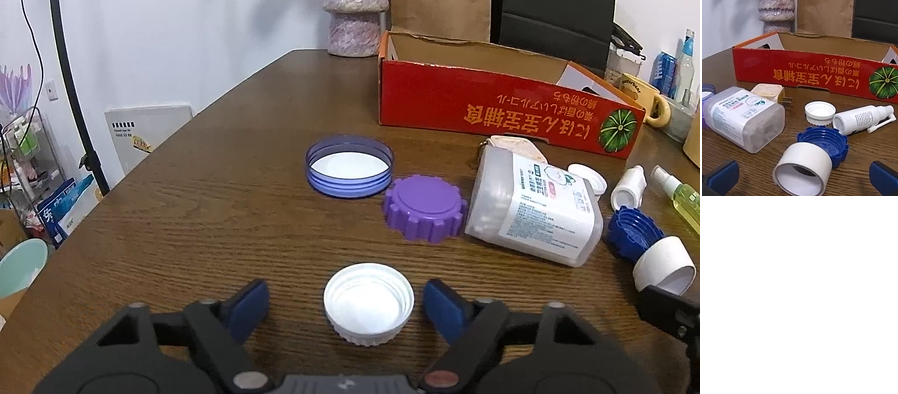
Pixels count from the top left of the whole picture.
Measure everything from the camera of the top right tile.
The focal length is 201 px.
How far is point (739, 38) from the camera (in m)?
0.827
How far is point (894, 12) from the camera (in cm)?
49.9
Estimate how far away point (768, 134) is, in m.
0.219
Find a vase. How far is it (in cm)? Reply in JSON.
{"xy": [776, 5], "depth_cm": 58.9}
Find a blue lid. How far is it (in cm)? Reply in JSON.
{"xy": [825, 140], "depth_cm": 20.6}
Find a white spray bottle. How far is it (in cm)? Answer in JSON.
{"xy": [863, 120], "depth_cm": 23.8}
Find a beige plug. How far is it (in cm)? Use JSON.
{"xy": [769, 92], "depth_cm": 27.0}
